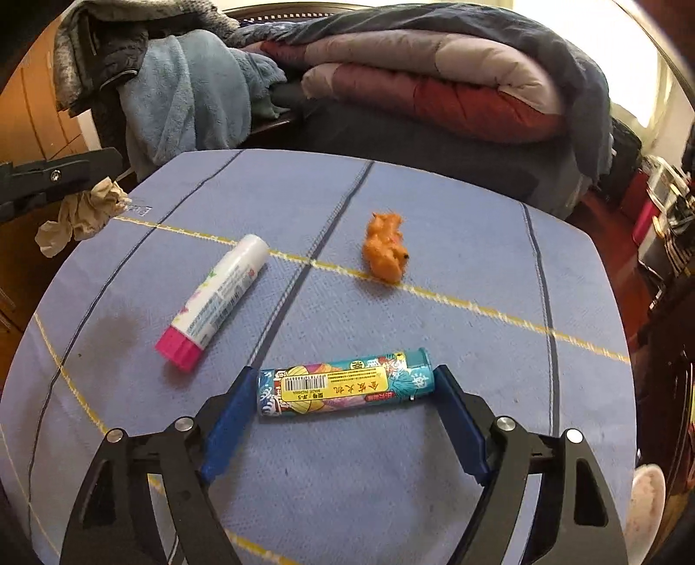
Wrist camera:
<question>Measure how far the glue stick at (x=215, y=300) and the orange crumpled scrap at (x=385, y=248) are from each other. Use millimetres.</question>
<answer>93 mm</answer>
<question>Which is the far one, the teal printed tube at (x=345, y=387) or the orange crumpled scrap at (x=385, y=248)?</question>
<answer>The orange crumpled scrap</answer>
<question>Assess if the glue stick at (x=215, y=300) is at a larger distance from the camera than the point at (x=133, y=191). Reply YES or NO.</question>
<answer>NO</answer>
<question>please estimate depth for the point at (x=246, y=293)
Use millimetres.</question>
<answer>150 mm</answer>
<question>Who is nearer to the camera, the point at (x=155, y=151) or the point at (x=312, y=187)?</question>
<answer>The point at (x=312, y=187)</answer>
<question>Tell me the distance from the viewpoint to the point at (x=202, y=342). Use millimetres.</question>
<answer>119 mm</answer>
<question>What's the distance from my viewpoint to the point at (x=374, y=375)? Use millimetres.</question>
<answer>109 mm</answer>
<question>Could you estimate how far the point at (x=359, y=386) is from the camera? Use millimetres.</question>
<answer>107 mm</answer>
